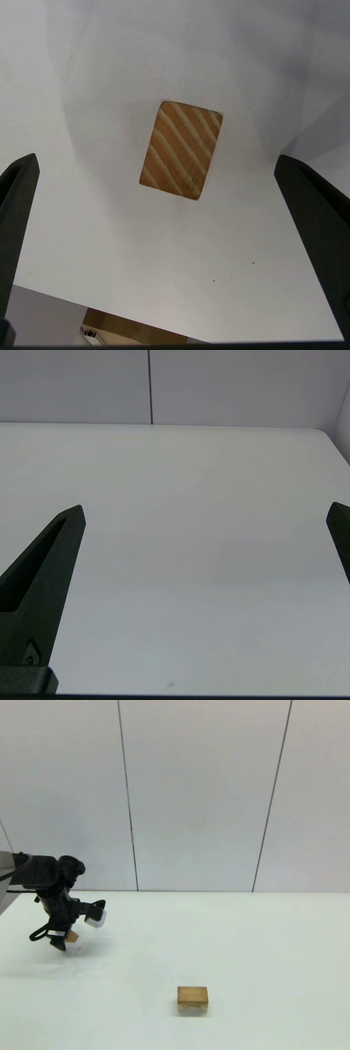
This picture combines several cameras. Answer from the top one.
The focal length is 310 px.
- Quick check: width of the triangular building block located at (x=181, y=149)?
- 2.5 centimetres
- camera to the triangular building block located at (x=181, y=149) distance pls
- 12.4 centimetres
